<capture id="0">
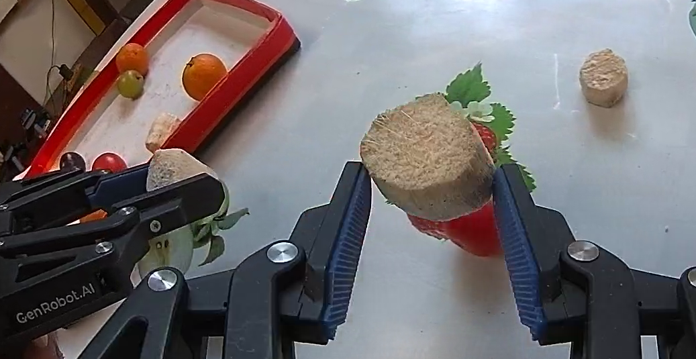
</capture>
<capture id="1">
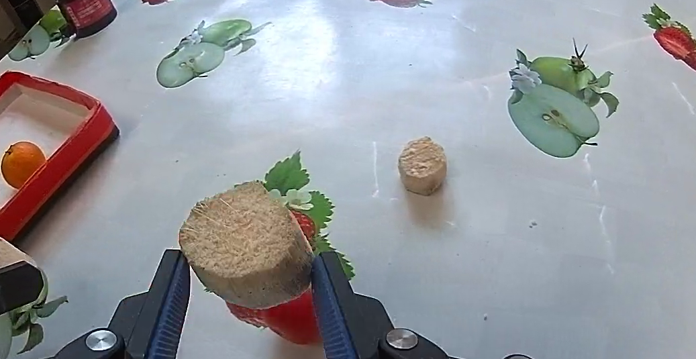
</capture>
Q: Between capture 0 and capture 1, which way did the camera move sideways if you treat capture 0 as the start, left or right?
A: Right.
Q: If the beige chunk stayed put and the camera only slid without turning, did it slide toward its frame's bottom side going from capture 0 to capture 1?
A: No.
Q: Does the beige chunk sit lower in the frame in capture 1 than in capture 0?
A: Yes.
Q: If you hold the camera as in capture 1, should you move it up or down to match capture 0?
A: Down.
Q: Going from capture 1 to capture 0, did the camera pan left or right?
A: Left.
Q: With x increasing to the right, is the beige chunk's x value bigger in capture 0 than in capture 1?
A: Yes.
